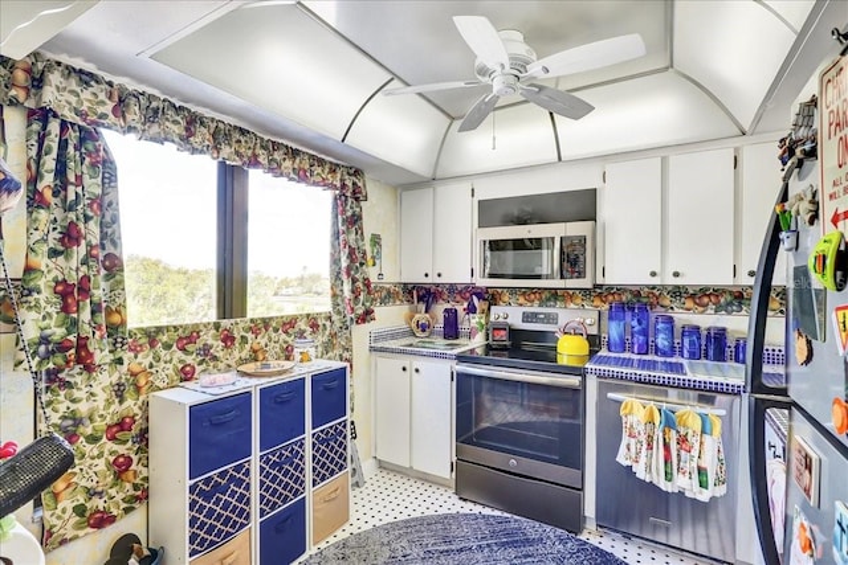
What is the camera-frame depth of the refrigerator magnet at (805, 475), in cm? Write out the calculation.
Edges: (795, 435), (817, 507)
Actual span across the line of sight ≈ 15.0 cm
Apparent span = √((817 - 795)² + (507 - 435)²) = 75 px
Focal length ≈ 410 px
Depth = focal length × actual span / apparent span = 410 × 15.0 / 75 = 82.0 cm
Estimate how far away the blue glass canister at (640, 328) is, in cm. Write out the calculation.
Edges: (640, 303), (640, 354)
Actual span across the line of sight ≈ 33.8 cm
Apparent span = 354 - 303 = 51 px
Depth = focal length × actual span / apparent span = 410 × 33.8 / 51 = 271.7 cm
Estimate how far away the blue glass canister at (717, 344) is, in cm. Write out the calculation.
Edges: (717, 326), (715, 361)
Actual span across the line of sight ≈ 20.7 cm
Apparent span = √((717 - 715)² + (361 - 326)²) = 35 px
Depth = focal length × actual span / apparent span = 410 × 20.7 / 35 = 242.5 cm
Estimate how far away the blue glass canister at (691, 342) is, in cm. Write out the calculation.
Edges: (691, 324), (691, 359)
Actual span across the line of sight ≈ 21.6 cm
Apparent span = 359 - 324 = 35 px
Depth = focal length × actual span / apparent span = 410 × 21.6 / 35 = 253.0 cm
